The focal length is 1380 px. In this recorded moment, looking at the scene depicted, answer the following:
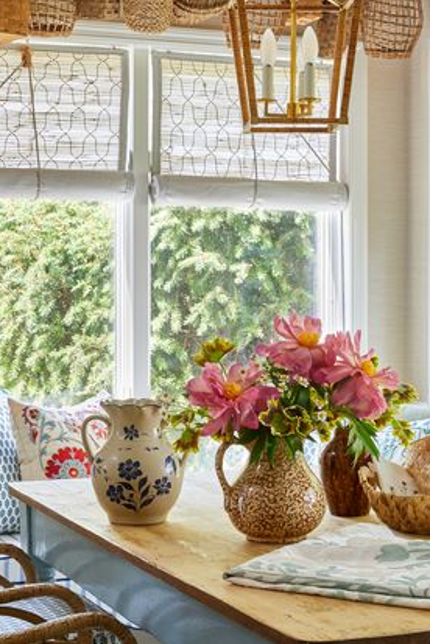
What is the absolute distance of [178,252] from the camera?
5262mm

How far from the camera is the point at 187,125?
5.23 metres

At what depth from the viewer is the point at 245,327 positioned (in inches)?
211

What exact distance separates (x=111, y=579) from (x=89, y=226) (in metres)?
2.60

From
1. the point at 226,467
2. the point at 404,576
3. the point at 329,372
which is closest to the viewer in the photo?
the point at 404,576

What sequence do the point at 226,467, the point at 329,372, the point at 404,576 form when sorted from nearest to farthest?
the point at 404,576
the point at 329,372
the point at 226,467

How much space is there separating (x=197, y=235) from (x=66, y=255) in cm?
51

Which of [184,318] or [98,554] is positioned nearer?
[98,554]

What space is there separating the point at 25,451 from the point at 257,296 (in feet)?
3.99

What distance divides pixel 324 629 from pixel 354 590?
0.20 meters

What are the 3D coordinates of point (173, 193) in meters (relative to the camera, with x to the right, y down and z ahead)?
(-0.15, -0.48, 5.15)

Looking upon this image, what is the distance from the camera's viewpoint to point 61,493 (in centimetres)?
332

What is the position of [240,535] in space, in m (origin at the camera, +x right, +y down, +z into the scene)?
(0.05, 0.41, 2.67)

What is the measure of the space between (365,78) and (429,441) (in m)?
2.99

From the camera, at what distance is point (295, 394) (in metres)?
2.56

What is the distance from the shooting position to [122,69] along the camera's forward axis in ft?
16.8

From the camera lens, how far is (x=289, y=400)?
8.35ft

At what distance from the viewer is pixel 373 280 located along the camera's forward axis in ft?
17.8

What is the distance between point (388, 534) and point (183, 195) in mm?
2805

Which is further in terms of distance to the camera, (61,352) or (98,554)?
(61,352)

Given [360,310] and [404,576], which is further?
[360,310]

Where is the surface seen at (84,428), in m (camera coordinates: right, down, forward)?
(-0.27, 0.23, 2.94)

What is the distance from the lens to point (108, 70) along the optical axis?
16.7 feet
